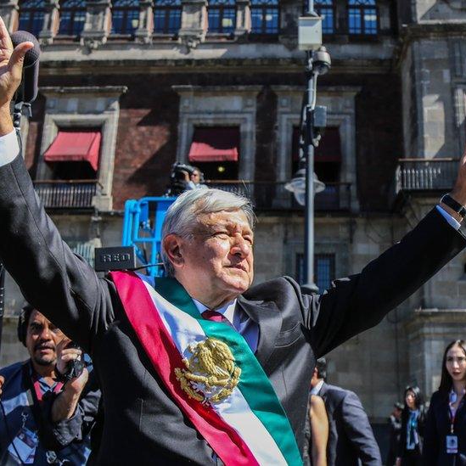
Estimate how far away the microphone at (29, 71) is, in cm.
272.7
